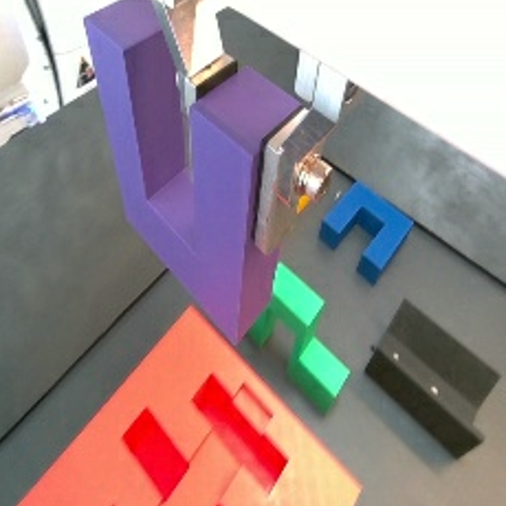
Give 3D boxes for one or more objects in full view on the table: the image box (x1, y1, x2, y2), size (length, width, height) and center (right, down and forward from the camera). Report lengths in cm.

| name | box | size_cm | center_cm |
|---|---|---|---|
| green plastic block | [288, 339, 350, 414] | [5.6, 3.5, 4.5] | [7.5, 11.5, 41.3] |
| blue U-shaped block | [319, 183, 414, 284] | [10.4, 10.0, 3.0] | [17.0, -1.7, 54.8] |

